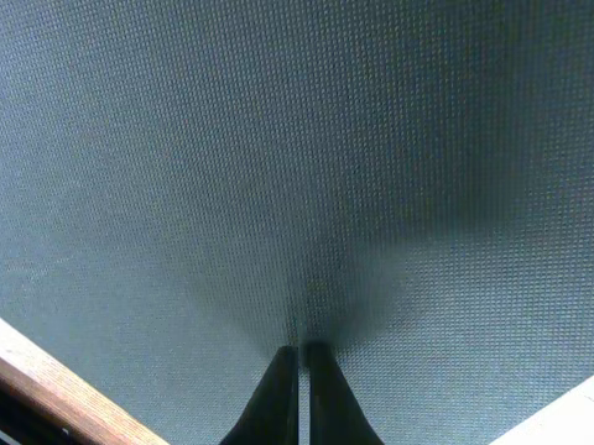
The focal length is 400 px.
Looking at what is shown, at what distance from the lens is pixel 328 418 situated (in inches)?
2.42

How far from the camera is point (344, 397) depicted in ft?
0.222

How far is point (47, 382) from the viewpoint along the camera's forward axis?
24.8cm

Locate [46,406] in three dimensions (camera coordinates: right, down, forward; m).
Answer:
(-0.159, 0.117, 0.256)

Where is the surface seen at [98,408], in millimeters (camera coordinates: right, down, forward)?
(-121, 114, 246)

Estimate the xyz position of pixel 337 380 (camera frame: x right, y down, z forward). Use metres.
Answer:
(0.008, 0.029, 0.075)

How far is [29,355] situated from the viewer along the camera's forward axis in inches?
9.62

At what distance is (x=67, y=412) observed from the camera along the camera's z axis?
253 mm

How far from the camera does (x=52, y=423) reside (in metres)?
0.260

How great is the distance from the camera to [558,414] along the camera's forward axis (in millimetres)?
177

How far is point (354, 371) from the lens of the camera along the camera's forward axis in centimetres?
9.7

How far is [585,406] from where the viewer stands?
6.82 inches
